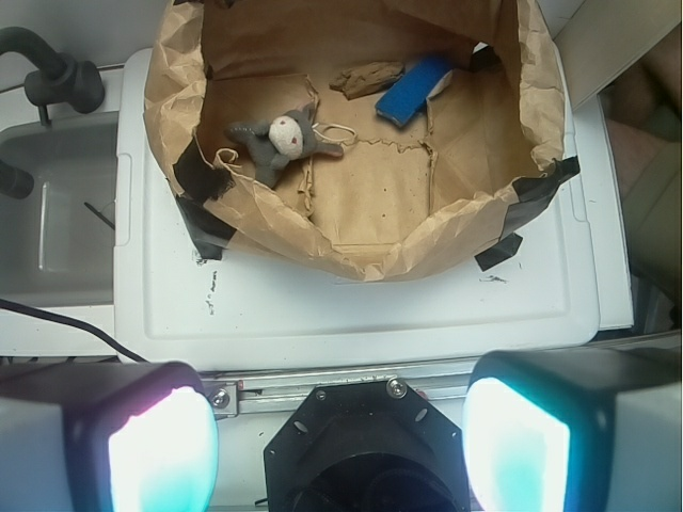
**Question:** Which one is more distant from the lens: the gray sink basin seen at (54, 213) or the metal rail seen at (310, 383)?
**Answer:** The gray sink basin

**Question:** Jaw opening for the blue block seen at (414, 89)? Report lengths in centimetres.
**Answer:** Approx. 2.8 centimetres

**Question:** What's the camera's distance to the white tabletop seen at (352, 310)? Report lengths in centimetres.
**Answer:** Approx. 28.8 centimetres

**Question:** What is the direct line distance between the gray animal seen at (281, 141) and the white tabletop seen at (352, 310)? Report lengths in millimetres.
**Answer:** Approx. 143 millimetres

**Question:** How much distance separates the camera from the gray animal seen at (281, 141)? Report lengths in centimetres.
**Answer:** Approx. 25.9 centimetres

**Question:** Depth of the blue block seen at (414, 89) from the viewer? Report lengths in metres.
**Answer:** Approx. 0.283 metres

